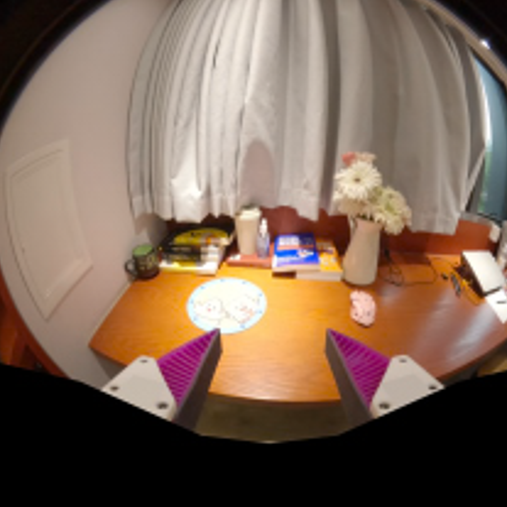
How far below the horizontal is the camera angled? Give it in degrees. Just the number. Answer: 31
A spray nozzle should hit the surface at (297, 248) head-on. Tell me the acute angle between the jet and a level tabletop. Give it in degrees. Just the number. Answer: 84
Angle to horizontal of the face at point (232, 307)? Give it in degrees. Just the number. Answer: 1
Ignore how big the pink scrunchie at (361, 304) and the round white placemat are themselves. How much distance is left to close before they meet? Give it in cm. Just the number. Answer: 22.6
